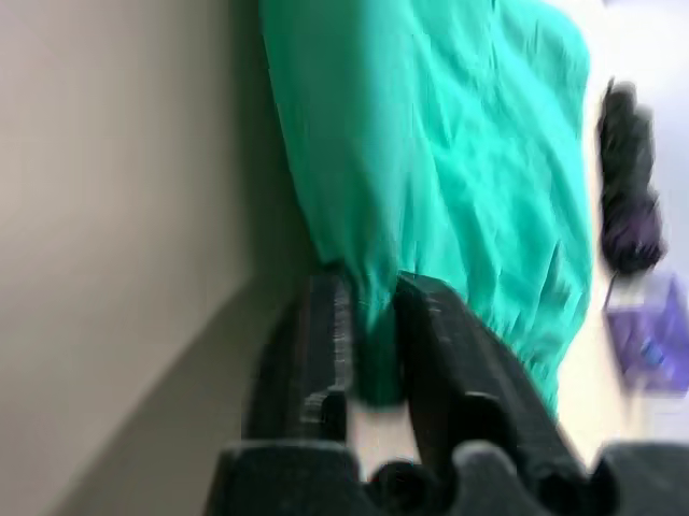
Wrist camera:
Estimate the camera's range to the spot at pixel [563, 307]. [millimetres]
186
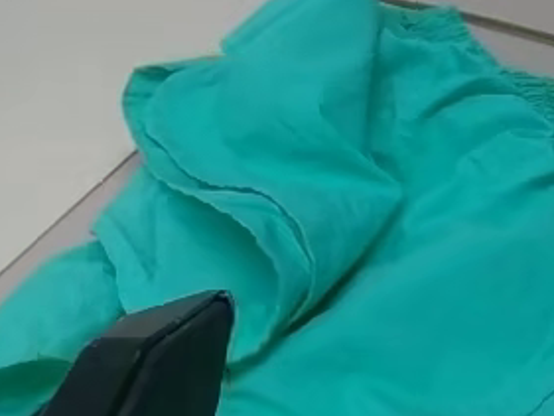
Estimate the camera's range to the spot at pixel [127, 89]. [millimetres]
431
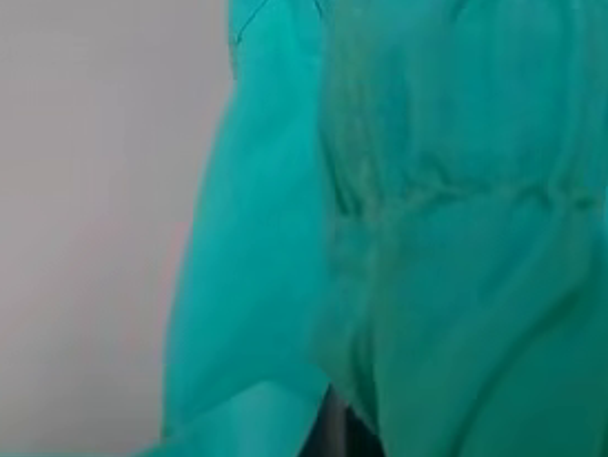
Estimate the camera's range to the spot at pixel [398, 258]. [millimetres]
61
